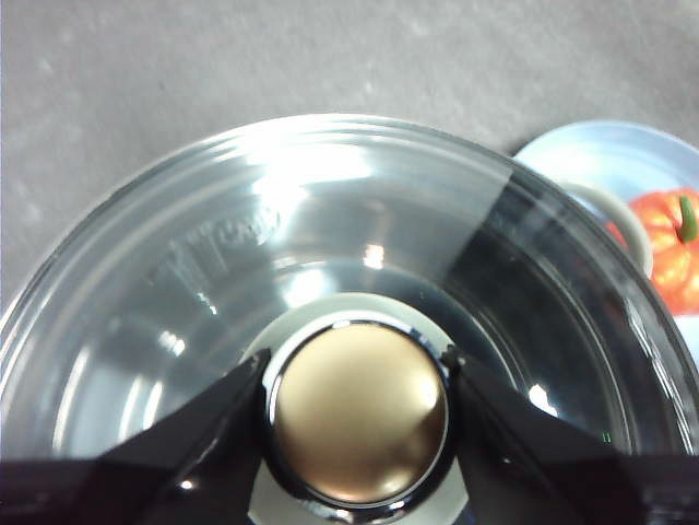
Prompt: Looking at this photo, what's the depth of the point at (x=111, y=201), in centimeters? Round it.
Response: around 19 cm

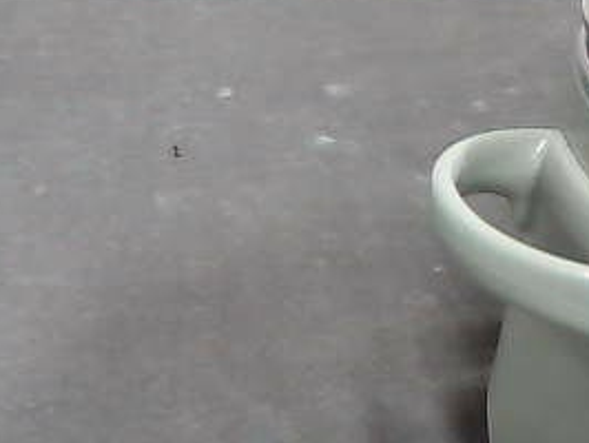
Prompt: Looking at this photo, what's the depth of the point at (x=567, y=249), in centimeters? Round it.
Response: around 21 cm

